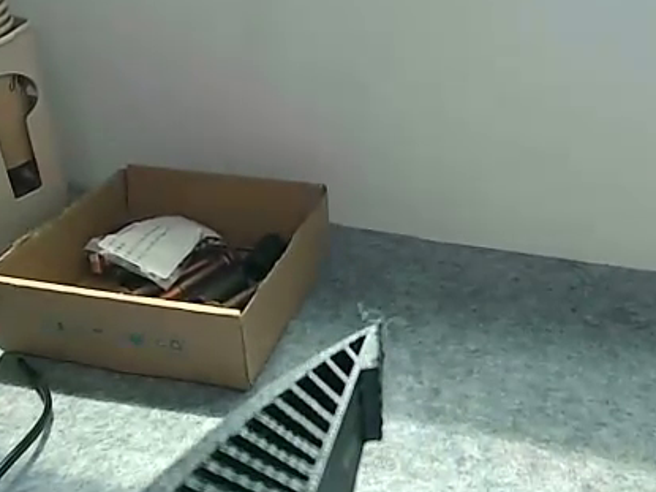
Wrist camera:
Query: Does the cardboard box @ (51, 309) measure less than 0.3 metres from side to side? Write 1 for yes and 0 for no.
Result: 1
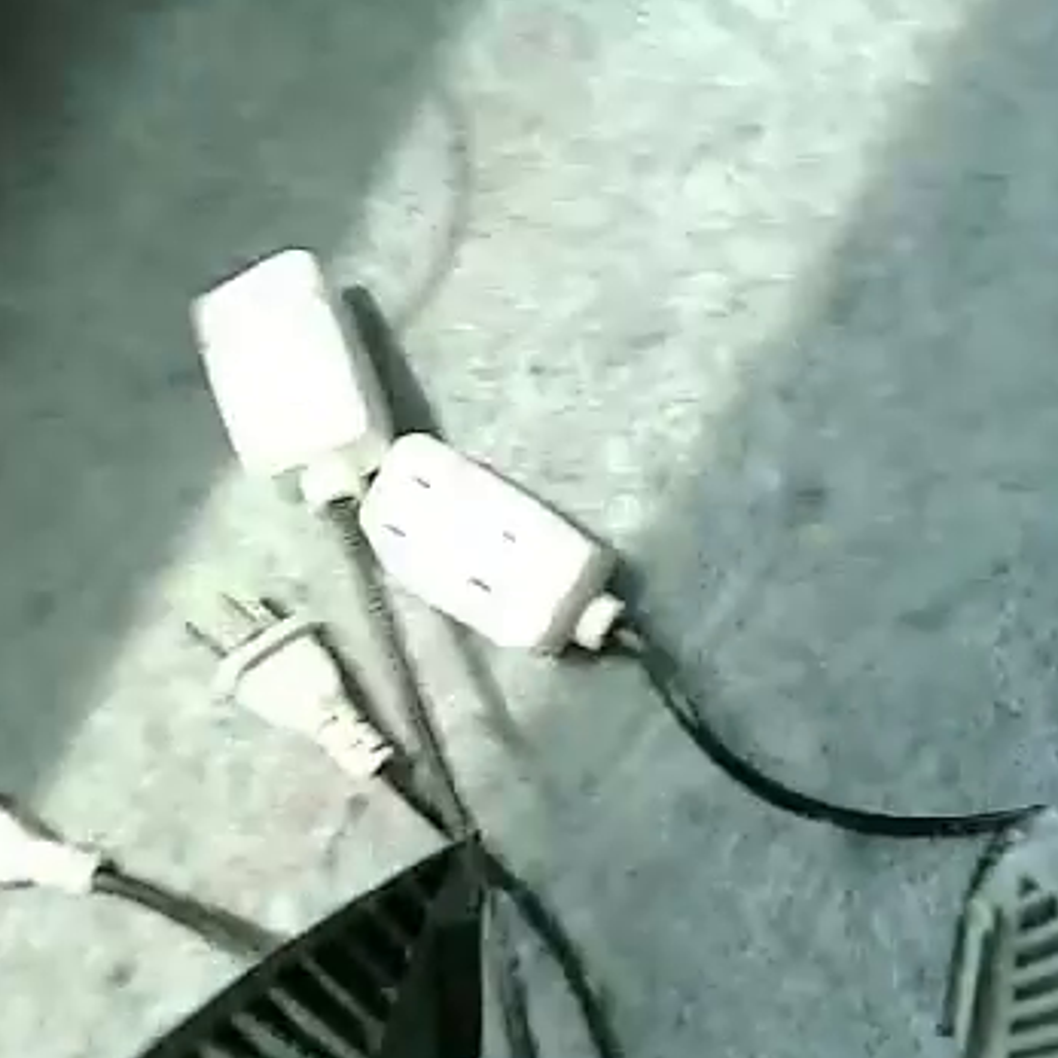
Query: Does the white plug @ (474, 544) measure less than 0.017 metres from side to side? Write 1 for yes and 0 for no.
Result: 0
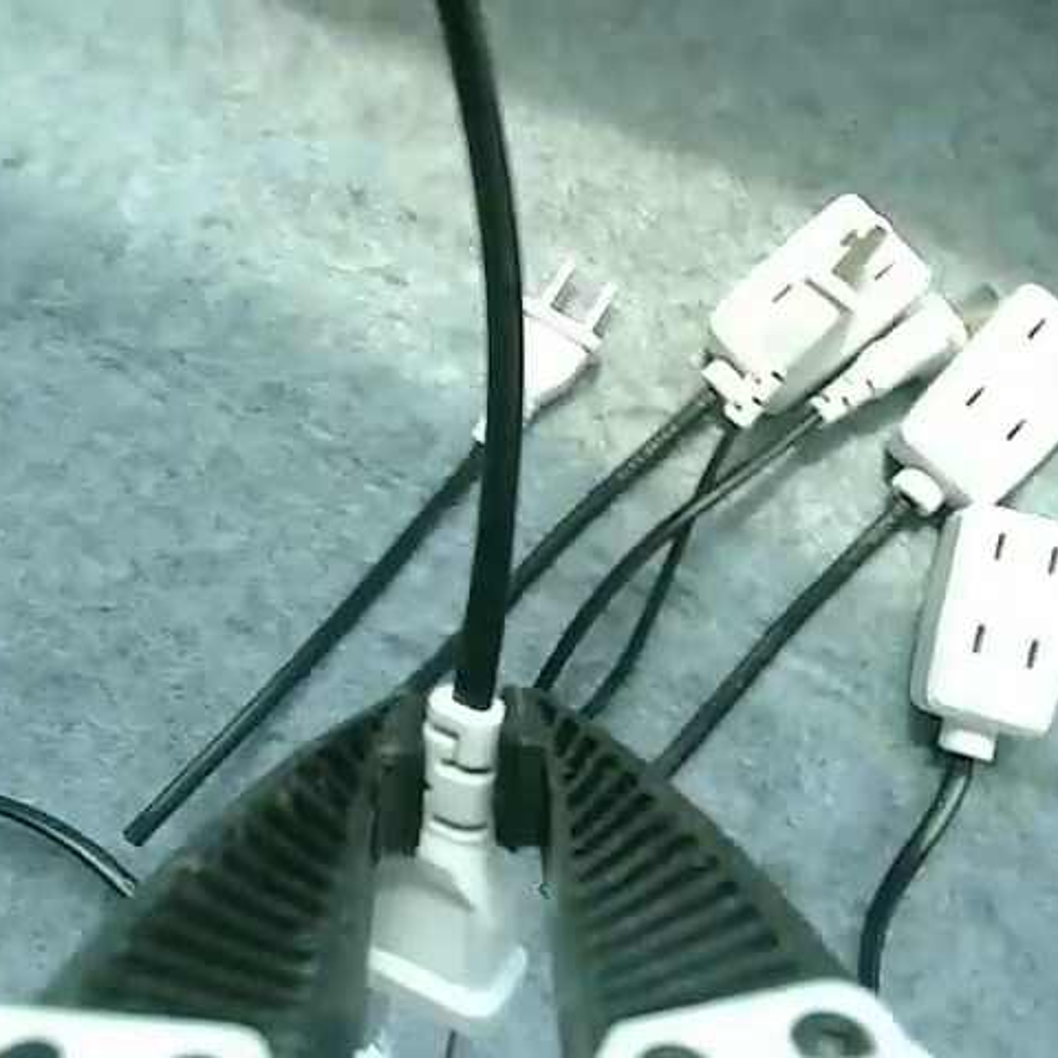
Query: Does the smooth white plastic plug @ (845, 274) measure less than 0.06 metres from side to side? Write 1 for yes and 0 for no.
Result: 1
